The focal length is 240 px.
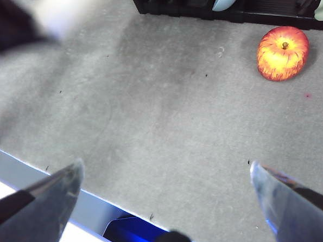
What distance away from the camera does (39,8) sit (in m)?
0.650

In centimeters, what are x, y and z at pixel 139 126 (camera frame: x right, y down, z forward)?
(-3.9, 1.0, 42.5)

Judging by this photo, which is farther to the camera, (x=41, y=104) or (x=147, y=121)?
(x=41, y=104)

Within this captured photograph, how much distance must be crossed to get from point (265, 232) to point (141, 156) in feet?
0.682

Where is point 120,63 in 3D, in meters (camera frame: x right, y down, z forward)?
(-0.082, -0.116, 0.494)

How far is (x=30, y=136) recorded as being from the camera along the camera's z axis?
0.490 m

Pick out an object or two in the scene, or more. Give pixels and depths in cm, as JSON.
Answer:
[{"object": "apple", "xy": [282, 52], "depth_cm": 32.7}]

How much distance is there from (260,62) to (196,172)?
0.188 meters

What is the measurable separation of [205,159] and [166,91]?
0.463 feet

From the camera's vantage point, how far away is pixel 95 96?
480mm

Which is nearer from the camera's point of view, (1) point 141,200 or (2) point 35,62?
(1) point 141,200

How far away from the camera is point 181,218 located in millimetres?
349

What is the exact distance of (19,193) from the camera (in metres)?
0.094

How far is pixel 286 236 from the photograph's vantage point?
4.00 inches

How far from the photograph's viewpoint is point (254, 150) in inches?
13.90

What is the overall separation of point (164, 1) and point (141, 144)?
28.9 centimetres

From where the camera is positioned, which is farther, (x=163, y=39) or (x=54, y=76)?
(x=54, y=76)

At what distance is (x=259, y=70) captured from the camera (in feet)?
1.217
